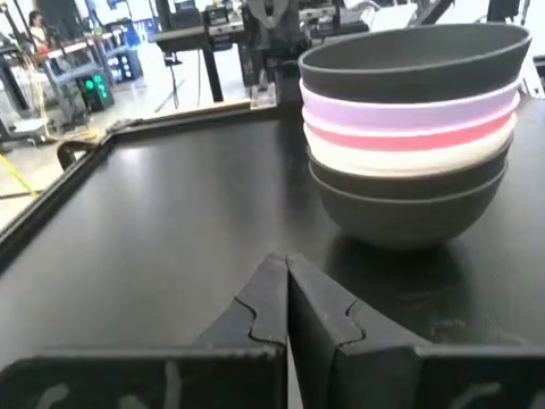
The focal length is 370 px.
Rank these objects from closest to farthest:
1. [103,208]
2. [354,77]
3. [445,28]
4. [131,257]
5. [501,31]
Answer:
[354,77]
[501,31]
[445,28]
[131,257]
[103,208]

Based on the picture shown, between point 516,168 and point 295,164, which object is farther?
point 295,164

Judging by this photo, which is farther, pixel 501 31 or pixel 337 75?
pixel 501 31

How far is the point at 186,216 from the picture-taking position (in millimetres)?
435

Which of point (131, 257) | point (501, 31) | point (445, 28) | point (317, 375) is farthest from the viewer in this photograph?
point (131, 257)

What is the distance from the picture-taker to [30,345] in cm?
28.9

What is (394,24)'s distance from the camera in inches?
44.99

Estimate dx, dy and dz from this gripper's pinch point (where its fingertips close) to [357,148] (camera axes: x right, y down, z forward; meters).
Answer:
(0.052, -0.058, 0.141)

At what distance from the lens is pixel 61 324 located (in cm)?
30.6

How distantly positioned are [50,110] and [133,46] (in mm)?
1597

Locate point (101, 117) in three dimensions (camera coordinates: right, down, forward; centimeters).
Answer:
(-228.2, -115.8, 477.8)

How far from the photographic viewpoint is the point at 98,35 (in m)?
4.833

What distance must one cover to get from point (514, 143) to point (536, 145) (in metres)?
0.022

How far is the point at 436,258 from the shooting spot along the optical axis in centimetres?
31.3

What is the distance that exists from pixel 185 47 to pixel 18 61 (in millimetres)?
4286

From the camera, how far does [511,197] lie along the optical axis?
370 millimetres

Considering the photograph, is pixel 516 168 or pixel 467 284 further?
pixel 516 168

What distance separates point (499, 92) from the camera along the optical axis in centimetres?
22.7

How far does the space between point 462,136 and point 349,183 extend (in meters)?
0.076

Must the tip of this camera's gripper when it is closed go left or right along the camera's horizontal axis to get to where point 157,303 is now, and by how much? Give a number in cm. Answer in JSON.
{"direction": "left", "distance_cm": 10.4}

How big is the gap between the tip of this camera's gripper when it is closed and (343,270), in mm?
216

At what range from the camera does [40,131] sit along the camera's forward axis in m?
4.288

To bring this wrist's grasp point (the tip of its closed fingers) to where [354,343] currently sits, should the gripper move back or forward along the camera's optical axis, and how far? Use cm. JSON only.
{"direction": "back", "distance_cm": 5.1}

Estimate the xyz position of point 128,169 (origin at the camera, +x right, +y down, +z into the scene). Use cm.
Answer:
(-23.7, -5.7, 59.3)

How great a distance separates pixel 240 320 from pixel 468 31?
0.316m

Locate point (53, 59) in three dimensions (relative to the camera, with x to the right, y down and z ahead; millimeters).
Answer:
(-2905, -1924, 4710)

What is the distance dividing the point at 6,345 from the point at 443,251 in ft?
1.239
